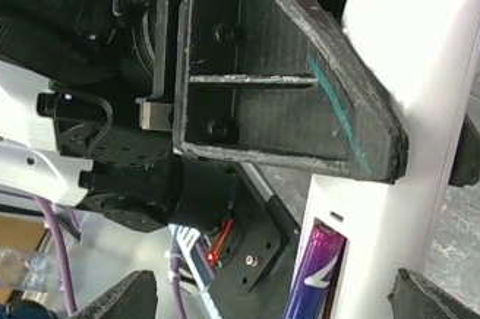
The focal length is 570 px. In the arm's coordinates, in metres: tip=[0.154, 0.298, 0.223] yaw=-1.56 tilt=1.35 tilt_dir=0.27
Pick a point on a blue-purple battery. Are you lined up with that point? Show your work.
Blue-purple battery: pixel (327, 243)
Spot straight below the gripper: (339, 294)
Offset right in the image ≈ 0.000 m
Offset up in the image ≈ 0.014 m
Image right, in the arm's axes = (cos(yaw), sin(yaw)) = (cos(-1.56), sin(-1.56)) = (0.011, -1.000)
Image up, in the arm's axes = (-sin(yaw), cos(yaw)) = (1.000, 0.011)
Move = offset right × image right + offset up × image up = 0.000 × (0.011, -1.000) + 0.014 × (1.000, 0.011) = (0.014, 0.000) m
Target = tip + move = (0.154, 0.298) + (0.014, 0.000) = (0.168, 0.298) m
Distance to move = √(0.014² + 0.000²) = 0.014 m
Lined up (within 0.02 m)? 0.014 < 0.02, so yes
